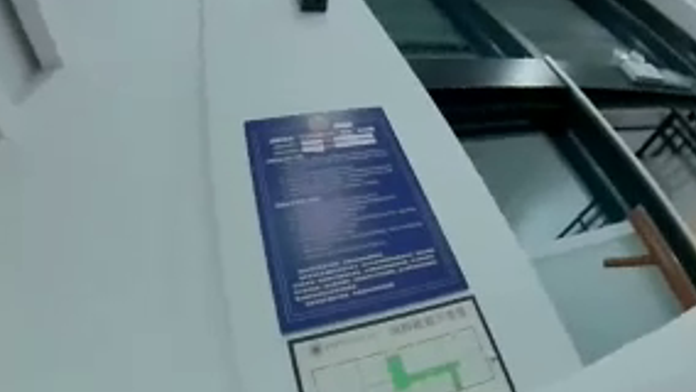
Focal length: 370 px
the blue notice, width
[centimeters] Best guess: 28.8 centimeters.
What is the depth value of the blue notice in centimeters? 60.9 centimeters from the camera.
